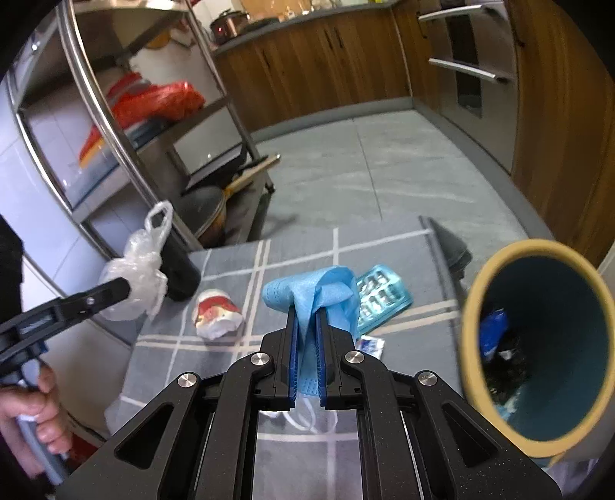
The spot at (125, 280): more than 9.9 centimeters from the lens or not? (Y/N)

Y

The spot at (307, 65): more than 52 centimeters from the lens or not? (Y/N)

Y

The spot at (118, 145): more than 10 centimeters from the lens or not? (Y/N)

Y

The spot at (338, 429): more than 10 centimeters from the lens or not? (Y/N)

Y

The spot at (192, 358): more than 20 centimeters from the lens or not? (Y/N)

Y

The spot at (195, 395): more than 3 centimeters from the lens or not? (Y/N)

Y

